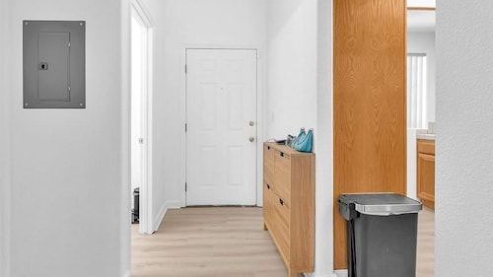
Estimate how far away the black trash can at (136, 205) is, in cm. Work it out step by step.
Opposite edges: (135, 187), (135, 223)
Actual size ≈ 38.8 cm
Size in pixels = 223 − 187 = 36 px
Focal length ≈ 370 px
Distance from the camera = focal length × actual size / size in pixels = 370 × 38.8 / 36 = 398.8 cm
